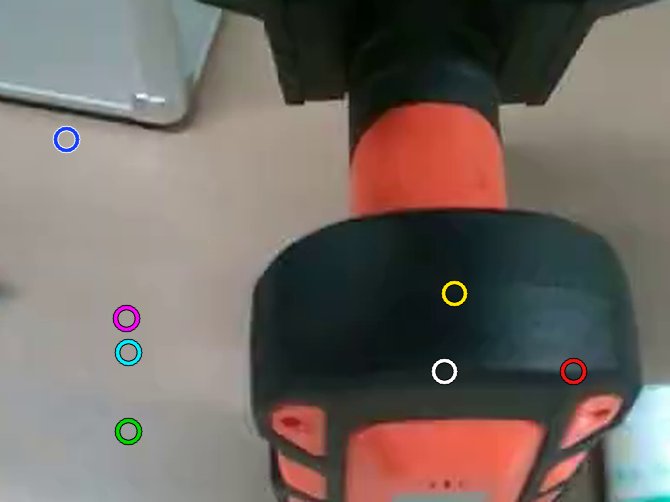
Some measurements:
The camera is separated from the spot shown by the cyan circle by 27.5 cm.
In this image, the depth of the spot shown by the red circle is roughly 8.0 cm.
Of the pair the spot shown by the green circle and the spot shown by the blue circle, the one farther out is the spot shown by the blue circle.
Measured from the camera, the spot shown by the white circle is 7.9 cm away.
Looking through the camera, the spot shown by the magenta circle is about 28.2 cm away.
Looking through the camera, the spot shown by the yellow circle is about 8.2 cm away.
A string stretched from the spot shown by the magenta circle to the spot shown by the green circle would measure 4.7 cm.
